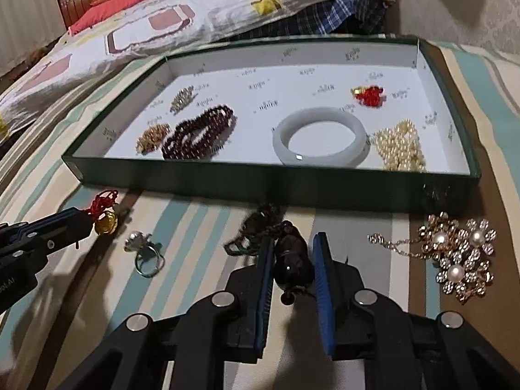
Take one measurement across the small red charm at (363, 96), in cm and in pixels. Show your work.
Actual size ≈ 2.7 cm
Edge pixels: (353, 96), (383, 96)
Apparent size = 383 - 353 = 30 px
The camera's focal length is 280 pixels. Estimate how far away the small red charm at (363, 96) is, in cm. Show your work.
Depth = focal length · actual size / apparent size = 280 · 2.7 / 30 = 25.2 cm
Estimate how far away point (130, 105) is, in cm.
29.1
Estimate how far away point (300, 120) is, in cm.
22.8
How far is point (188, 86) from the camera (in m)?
0.326
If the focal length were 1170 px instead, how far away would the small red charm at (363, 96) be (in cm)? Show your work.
Depth = focal length · actual size / apparent size = 1170 · 2.7 / 30 = 105.3 cm
